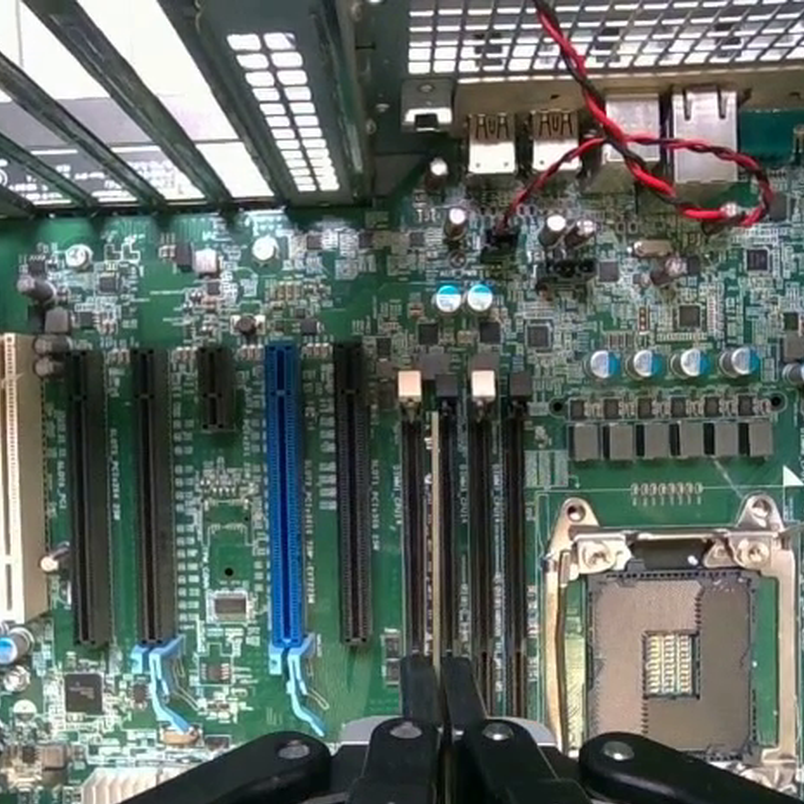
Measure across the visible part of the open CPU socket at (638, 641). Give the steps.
Physical span ≈ 7.7 cm
Endpoints: (543, 641), (794, 641)
Span in pixels = 794 − 543 = 251 px
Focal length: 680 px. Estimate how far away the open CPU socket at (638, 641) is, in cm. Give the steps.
Distance = focal length × physical span / span in pixels = 680 × 7.7 / 251 = 20.9 cm
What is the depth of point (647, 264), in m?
0.207
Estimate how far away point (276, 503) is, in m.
0.204
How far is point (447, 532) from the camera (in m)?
0.208
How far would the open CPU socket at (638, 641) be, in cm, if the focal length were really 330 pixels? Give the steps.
Distance = focal length × physical span / span in pixels = 330 × 7.7 / 251 = 10.1 cm
